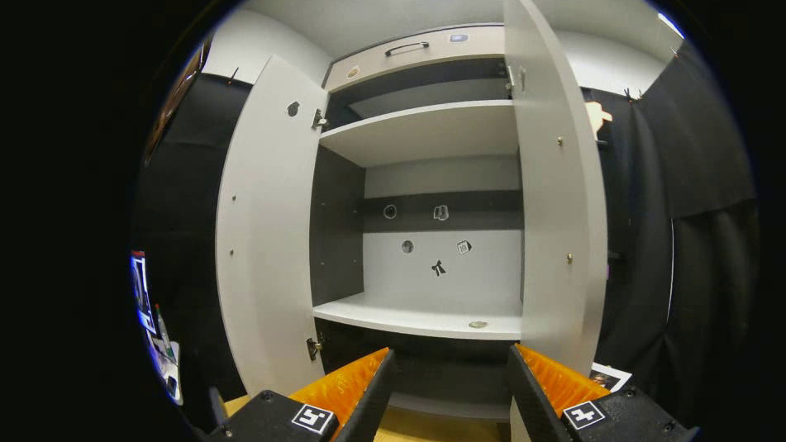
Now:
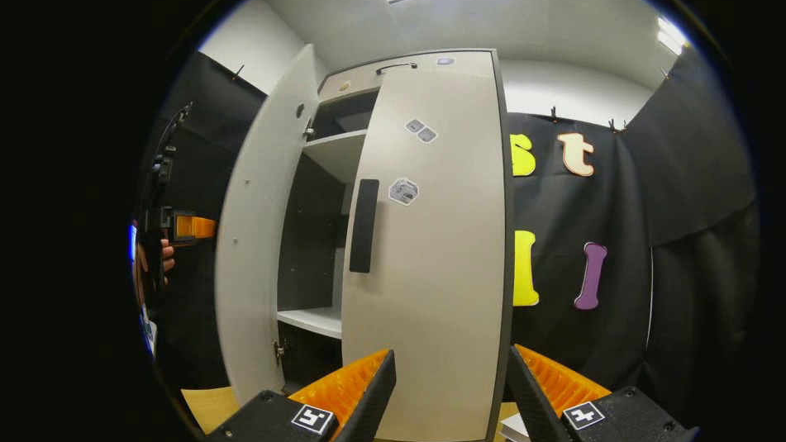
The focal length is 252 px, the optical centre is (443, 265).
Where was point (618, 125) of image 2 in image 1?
[634, 94]
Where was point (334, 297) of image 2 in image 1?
[365, 284]
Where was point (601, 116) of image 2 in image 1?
[616, 85]
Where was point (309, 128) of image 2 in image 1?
[321, 119]
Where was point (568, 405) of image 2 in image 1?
on the gripper
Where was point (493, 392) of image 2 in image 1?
hidden
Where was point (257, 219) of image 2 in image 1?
[279, 218]
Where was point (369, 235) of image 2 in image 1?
moved
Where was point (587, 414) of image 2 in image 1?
on the gripper
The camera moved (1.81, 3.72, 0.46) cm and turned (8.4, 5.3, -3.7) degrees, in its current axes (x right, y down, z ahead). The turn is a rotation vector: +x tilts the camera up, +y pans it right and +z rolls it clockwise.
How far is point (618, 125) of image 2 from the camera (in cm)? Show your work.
Same point in image 1: (634, 94)
Lens distortion: too large to triangulate
Depth by eye ≈ 76.1 cm
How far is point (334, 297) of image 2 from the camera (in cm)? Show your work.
Same point in image 1: (365, 284)
Lens distortion: too large to triangulate
Depth by eye ≈ 71.3 cm
